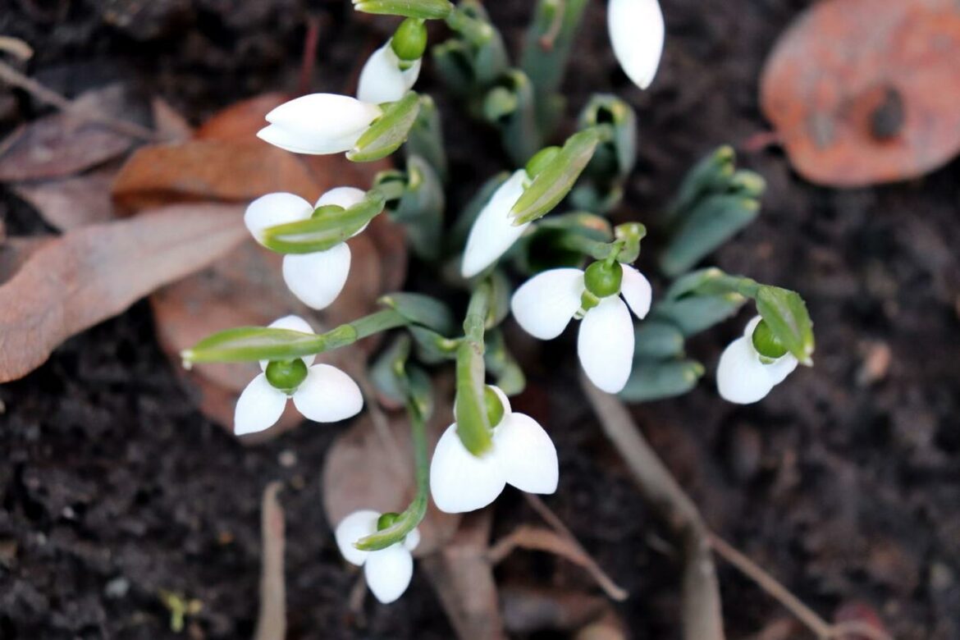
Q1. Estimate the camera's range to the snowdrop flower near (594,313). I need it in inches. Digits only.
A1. 10.5

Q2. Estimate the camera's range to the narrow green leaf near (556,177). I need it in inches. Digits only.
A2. 10.2

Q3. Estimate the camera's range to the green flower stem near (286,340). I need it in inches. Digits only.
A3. 10.0

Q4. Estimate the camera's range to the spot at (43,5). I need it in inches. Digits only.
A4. 14.0

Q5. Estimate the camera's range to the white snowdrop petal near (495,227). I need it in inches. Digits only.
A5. 10.8

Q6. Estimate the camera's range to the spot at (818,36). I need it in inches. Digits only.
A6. 15.8

